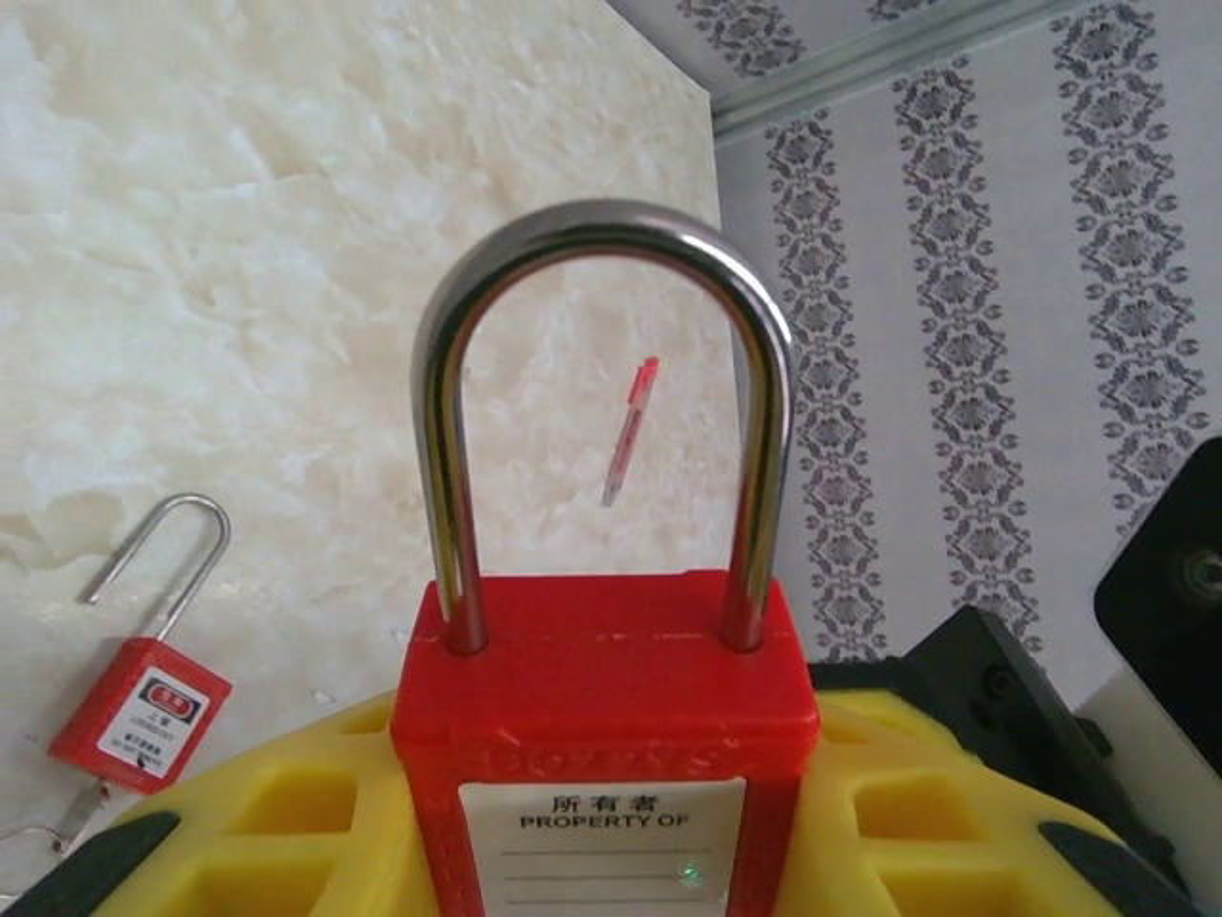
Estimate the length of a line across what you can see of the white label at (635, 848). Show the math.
Real size ≈ 2.6 cm
Opposite edges: (473, 852), (735, 847)
Size in pixels = √((735 - 473)² + (852 - 847)²) = 262 px
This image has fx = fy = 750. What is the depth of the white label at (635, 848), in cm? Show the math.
Depth = focal length · real size / size in pixels = 750 · 2.6 / 262 = 7.4 cm
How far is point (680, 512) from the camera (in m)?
0.63
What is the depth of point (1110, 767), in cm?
13.0
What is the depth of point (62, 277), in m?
0.27
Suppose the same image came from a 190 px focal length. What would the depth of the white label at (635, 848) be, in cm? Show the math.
Depth = focal length · real size / size in pixels = 190 · 2.6 / 262 = 1.9 cm
